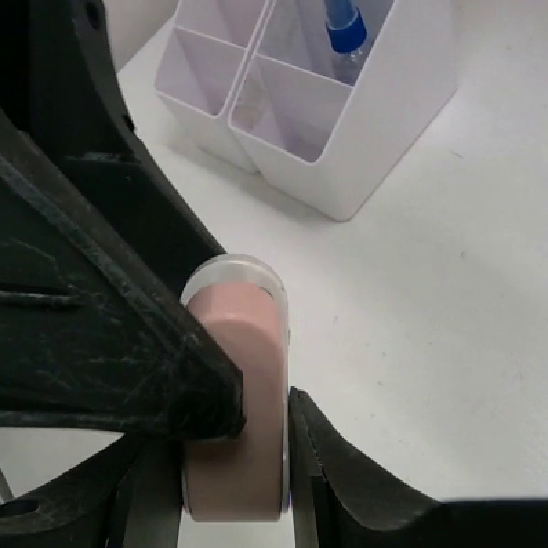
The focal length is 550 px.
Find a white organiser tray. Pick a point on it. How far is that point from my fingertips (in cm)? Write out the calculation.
Where the fingertips would meet: at (238, 406), depth ≈ 14.9 cm
White organiser tray: at (245, 75), depth ≈ 38.4 cm
Ahead = object depth - fingertip depth = 38.4 - 14.9 = 23.5 cm
Right of the fingertips ≈ -0.4 cm
Down from the fingertips ≈ -20.3 cm
Straight-line distance = sqrt(ahead^2 + right^2 + down^2) = sqrt(23.5^2 + (-0.4)^2 + (-20.3)^2) = 31.1 cm
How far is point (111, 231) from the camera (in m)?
0.098
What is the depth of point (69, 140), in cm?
14.4
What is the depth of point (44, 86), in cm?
14.1
